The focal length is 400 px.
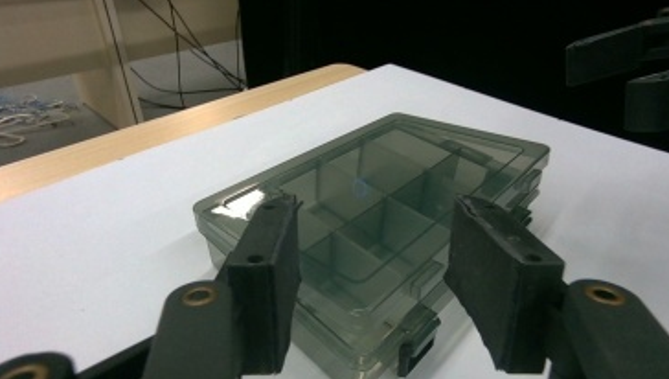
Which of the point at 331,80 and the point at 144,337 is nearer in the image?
the point at 144,337

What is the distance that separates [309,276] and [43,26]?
1503mm

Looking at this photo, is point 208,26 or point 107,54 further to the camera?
point 208,26

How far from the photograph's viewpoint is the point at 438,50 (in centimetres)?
104.4

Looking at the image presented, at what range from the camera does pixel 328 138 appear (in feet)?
1.318

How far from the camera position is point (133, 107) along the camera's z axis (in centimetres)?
157.9

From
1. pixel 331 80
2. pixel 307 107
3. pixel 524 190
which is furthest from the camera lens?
pixel 331 80

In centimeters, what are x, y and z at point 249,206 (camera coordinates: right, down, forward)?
(-5.3, 1.1, 25.0)

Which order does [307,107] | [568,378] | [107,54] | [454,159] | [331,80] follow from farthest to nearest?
[107,54]
[331,80]
[307,107]
[454,159]
[568,378]

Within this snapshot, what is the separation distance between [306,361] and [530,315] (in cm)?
15.8

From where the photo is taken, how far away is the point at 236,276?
7.3cm

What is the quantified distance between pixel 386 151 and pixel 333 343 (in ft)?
0.546

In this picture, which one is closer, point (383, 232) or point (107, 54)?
point (383, 232)

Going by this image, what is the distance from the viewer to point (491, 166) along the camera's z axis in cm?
29.9

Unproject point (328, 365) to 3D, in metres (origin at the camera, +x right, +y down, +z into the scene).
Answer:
(-0.003, 0.087, 0.195)

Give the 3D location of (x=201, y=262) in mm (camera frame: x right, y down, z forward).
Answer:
(-86, 47, 258)

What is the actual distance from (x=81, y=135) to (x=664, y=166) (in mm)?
1909

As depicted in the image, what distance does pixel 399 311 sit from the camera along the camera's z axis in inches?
7.31

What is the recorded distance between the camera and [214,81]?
2.162 meters

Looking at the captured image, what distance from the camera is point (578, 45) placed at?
228mm

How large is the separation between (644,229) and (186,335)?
0.362 m

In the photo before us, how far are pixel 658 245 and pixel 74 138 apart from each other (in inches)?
75.14

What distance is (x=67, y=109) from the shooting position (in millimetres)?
1834
